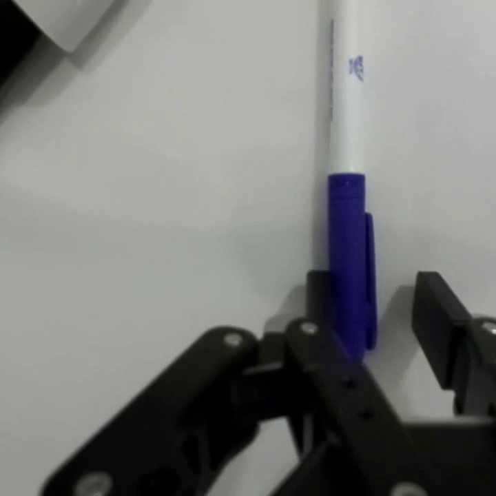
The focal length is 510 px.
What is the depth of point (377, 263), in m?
0.17
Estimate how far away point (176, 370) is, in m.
0.11
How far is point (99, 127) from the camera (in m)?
0.16
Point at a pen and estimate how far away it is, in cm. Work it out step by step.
Position in the image: (350, 221)
Opposite edges: (327, 180), (365, 178)
Size in pixels = sqrt((365 - 327)^2 + (180 - 178)^2) = 38 px
True size ≈ 1.2 cm
Depth = focal length * true size / size in pixels = 510 * 1.2 / 38 = 16.1 cm
